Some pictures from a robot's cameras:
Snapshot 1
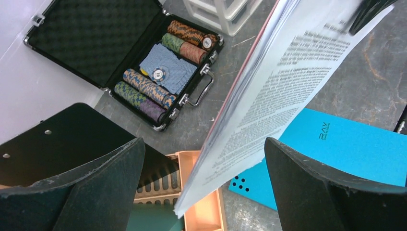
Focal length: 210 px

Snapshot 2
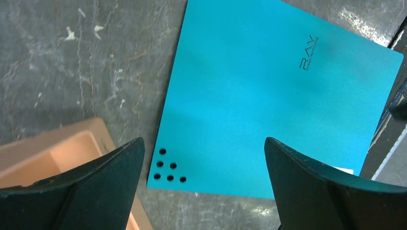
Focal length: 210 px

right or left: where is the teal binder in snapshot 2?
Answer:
right
